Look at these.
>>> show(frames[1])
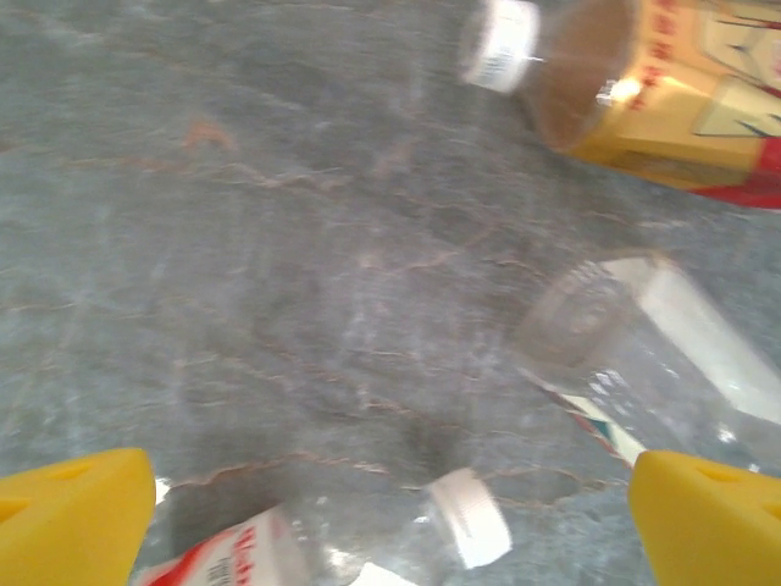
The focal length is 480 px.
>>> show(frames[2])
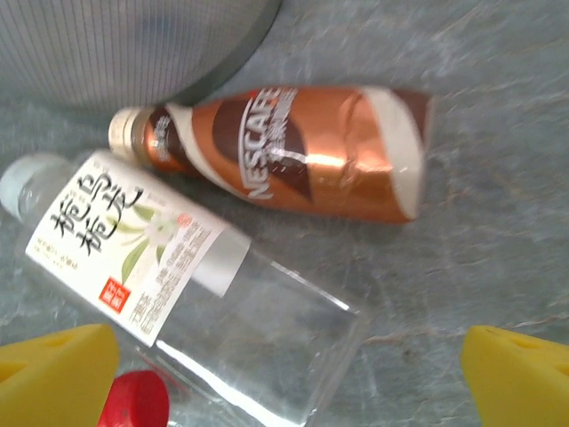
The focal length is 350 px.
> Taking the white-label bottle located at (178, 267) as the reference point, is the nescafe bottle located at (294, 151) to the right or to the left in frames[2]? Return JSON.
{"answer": "right"}
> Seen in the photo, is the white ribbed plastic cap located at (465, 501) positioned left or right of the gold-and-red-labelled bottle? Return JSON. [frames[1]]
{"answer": "left"}
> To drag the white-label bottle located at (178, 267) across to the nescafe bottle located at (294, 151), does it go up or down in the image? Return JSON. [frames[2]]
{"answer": "up"}
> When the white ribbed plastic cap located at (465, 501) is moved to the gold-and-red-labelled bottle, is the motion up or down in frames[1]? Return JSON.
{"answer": "up"}
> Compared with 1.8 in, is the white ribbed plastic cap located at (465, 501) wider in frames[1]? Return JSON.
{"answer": false}
